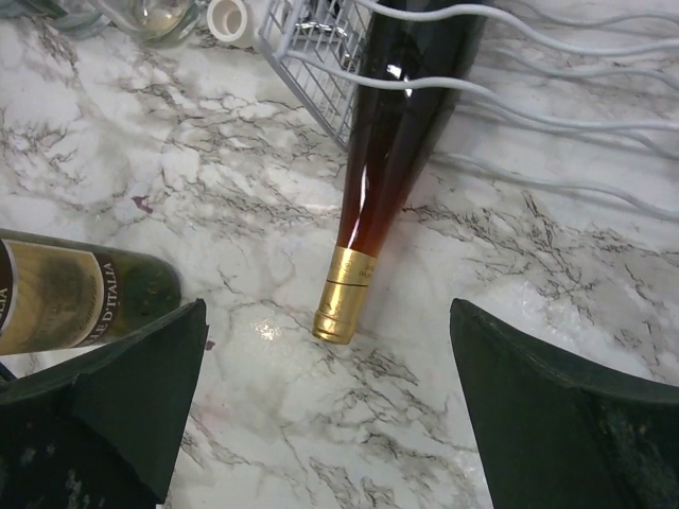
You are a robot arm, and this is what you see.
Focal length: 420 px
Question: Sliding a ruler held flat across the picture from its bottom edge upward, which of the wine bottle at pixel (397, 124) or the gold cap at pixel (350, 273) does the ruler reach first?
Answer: the gold cap

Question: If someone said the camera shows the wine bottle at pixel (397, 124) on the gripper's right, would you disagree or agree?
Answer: agree

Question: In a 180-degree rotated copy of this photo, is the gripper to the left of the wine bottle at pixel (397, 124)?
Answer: no

